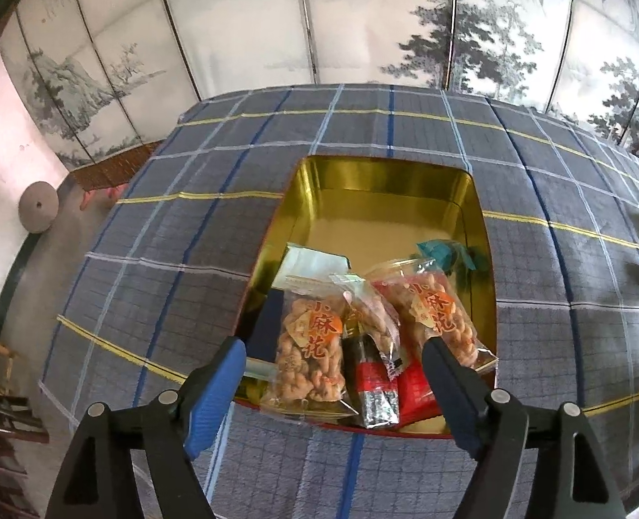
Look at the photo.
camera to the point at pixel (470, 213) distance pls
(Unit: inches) From the viewpoint of this photo, the point at pixel (470, 213) is 9.3 in away.
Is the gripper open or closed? It is open.
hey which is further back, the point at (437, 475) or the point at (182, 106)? Depth comparison of the point at (437, 475) and the point at (182, 106): the farther is the point at (182, 106).
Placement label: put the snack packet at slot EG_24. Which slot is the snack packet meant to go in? Slot EG_24
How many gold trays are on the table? There is one gold tray.
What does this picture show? A robot gripper reaches over a table with a checked cloth, where a gold tray holds several packaged snacks.
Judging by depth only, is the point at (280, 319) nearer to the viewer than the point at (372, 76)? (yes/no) yes
